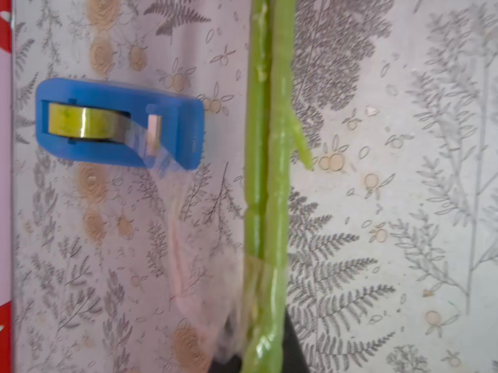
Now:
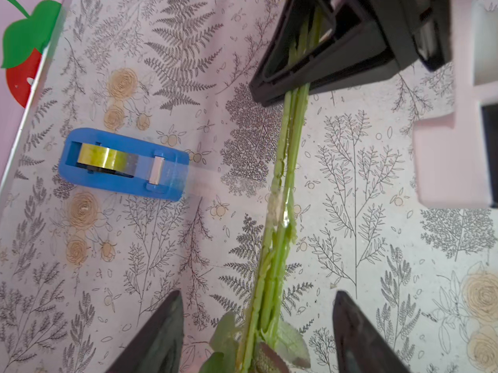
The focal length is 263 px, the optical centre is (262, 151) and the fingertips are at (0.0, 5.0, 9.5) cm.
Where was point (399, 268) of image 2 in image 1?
out of view
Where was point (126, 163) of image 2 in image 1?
[112, 127]
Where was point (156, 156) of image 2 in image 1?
[149, 113]
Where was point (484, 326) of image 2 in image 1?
out of view
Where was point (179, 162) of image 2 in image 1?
[188, 117]
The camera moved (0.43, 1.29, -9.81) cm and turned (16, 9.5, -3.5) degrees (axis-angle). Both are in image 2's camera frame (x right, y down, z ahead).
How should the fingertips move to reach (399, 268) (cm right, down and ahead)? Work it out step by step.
Match in image 1: out of view, so can't triangulate
Depth: about 23.7 cm
Right of the camera: about 12.4 cm
Down from the camera: about 9.9 cm
Offset = (right, down, depth) - fingertips = (12.4, 9.9, 23.7) - (0.0, 5.0, 9.5) = (12.4, 4.9, 14.2) cm
Between the fingers? no
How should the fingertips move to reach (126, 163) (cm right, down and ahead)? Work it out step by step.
Match in image 1: (112, 127)
Lens distortion: small
Without the rotation = (112, 127) rotated by (-16, -9.5, 3.5) degrees = (45, 191)
Parallax in x = 45 - 126 = -81 px
Pixels from centre = 45 - 262 = -217 px
Depth = (focal length * move right - pixels from centre * move ahead) / parallax = (263 * 0.43 - (-217) * (-9.81)) / (-81) = (113.09 - 2128.77) / (-81) = -2015.68 / (-81) = 24.9 cm
Right of the camera = (x - centre x) * depth / focal length = (126 - 262) * 24.9 / 263 = -12.9 cm
Down from the camera = (y - centre y) * depth / focal length = (163 - 151) * 24.9 / 263 = 1.1 cm
Offset = (right, down, depth) - fingertips = (-12.9, 1.1, 24.9) - (0.0, 5.0, 9.5) = (-12.9, -3.9, 15.4) cm
Between the fingers? no
